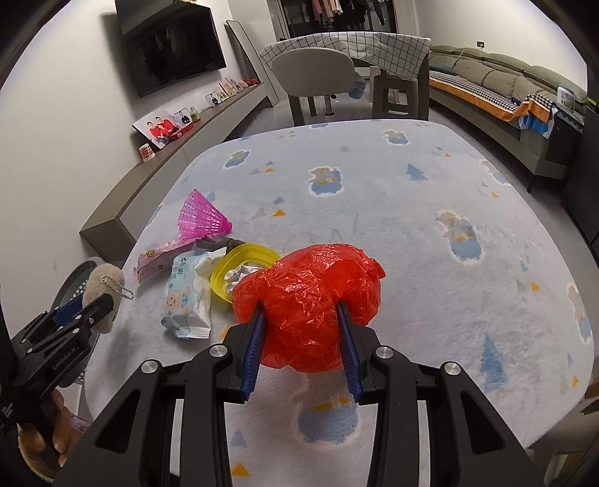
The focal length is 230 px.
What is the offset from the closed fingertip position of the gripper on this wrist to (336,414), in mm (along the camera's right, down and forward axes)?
(27, 86, 17)

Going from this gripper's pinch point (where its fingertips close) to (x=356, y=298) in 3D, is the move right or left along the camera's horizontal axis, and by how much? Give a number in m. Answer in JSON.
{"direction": "right", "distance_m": 0.031}

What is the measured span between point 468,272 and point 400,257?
3.18 inches

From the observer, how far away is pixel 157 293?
10.15 inches

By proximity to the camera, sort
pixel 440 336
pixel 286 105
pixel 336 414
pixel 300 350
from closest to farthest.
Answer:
pixel 300 350
pixel 336 414
pixel 440 336
pixel 286 105

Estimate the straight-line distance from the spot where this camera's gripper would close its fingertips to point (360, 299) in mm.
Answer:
36

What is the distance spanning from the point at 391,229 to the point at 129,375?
0.357 metres

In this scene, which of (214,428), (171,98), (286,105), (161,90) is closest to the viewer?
(214,428)

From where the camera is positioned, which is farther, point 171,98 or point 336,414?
point 171,98

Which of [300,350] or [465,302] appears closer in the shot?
[300,350]

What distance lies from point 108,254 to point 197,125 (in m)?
0.915

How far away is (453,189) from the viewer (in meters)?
0.286

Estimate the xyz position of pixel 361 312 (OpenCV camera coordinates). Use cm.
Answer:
(3.7, 3.4, 13.3)

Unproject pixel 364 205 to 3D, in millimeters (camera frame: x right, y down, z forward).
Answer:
(85, -66, 292)

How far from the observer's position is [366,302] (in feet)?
0.437

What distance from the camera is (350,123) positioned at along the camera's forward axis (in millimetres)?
505

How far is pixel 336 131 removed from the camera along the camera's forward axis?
479mm

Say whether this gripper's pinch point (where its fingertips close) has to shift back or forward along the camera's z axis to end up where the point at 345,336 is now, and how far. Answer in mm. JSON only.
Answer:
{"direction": "back", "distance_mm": 38}

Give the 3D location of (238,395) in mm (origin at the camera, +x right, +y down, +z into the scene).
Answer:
(-20, 45, 62)

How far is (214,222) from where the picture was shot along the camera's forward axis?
0.275m

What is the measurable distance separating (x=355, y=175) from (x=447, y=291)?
0.752 feet

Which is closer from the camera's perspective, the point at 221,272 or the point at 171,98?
the point at 221,272

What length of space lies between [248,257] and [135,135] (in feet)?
4.133

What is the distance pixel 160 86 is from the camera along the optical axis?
36.40 inches

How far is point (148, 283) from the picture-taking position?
0.271 meters

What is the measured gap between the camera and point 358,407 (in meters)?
0.146

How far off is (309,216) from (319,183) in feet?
0.256
